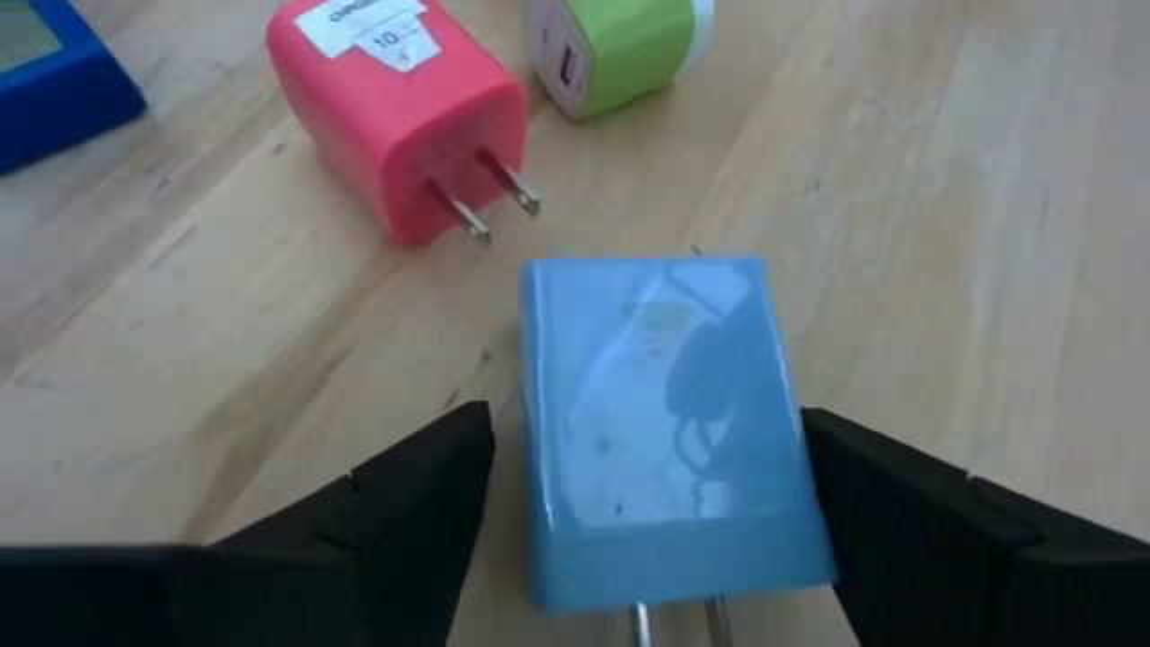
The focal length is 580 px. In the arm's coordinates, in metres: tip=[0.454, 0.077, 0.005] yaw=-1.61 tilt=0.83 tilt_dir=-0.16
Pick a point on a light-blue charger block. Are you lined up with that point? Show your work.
Light-blue charger block: at (656, 396)
Spot straight below the gripper: (634, 425)
Offset right in the picture ≈ -0.002 m
Offset up in the picture ≈ -0.002 m
Picture right, in the arm's axes = (cos(yaw), sin(yaw)) = (cos(-1.61), sin(-1.61)) = (-0.039, -0.999)
Picture up, in the arm's axes = (-sin(yaw), cos(yaw)) = (0.999, -0.039)
Move = offset right * picture right + offset up * picture up = -0.002 * (-0.039, -0.999) + (-0.002) * (0.999, -0.039) = (-0.002, 0.002) m
New position = tip + move = (0.454, 0.077) + (-0.002, 0.002) = (0.452, 0.079) m
Length of the move = sqrt((-0.002)^2 + 0.002^2) = 0.003 m
Lined up (within 0.02 m)? 0.003 < 0.02, so yes
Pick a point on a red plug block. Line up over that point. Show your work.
Red plug block: at (405, 117)
Spot straight below the gripper: (634, 425)
Offset right in the picture ≈ -0.045 m
Offset up in the picture ≈ 0.043 m
Picture right, in the arm's axes = (cos(yaw), sin(yaw)) = (cos(-1.61), sin(-1.61)) = (-0.039, -0.999)
Picture up, in the arm's axes = (-sin(yaw), cos(yaw)) = (0.999, -0.039)
Move = offset right * picture right + offset up * picture up = -0.045 * (-0.039, -0.999) + 0.043 * (0.999, -0.039) = (0.045, 0.043) m
New position = tip + move = (0.454, 0.077) + (0.045, 0.043) = (0.499, 0.120) m
Length of the move = sqrt(0.045^2 + 0.043^2) = 0.062 m
Lined up before moving (within 0.02 m)? 0.062 >= 0.02, so no
